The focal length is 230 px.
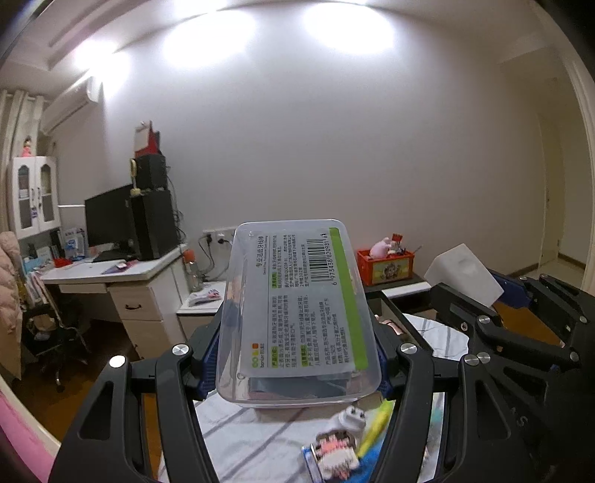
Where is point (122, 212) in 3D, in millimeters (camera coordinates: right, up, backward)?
(-1073, 203, -1158)

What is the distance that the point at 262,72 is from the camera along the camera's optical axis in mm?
1159

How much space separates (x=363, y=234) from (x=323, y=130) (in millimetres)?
714

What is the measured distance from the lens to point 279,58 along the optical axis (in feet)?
3.73

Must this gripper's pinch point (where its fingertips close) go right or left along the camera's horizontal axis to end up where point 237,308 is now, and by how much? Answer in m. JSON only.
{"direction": "left", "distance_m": 0.021}

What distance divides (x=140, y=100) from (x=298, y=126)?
3.871 ft

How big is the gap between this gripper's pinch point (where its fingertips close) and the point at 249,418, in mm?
253

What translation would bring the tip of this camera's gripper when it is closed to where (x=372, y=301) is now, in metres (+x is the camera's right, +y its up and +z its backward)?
(0.183, -0.093, -0.355)

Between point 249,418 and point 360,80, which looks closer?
point 249,418

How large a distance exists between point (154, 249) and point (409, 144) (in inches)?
67.62

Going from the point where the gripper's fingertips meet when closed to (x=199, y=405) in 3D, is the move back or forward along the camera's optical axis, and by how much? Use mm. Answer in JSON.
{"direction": "forward", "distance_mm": 141}

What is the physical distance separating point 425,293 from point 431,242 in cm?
53.1

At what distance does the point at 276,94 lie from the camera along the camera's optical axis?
3.954 ft

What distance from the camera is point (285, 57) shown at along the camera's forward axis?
1.14m

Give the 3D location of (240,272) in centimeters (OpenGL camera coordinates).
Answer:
(-2.2, -1.2, -9.6)

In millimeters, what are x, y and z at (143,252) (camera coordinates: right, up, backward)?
(-803, -40, -1054)

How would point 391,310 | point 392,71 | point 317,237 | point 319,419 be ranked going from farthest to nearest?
point 392,71, point 391,310, point 319,419, point 317,237

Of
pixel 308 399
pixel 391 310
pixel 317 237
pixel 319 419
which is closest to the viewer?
pixel 308 399

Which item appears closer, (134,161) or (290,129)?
(134,161)

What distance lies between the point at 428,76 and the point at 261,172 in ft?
5.02

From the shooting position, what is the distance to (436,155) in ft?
4.39

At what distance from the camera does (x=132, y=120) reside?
117.1 cm

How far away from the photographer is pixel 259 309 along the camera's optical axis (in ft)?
0.28

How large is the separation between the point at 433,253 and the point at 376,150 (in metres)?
0.88

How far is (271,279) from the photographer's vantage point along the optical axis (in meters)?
0.09

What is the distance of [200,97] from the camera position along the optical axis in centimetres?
117.6

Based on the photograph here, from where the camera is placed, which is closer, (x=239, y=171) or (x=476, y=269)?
(x=476, y=269)
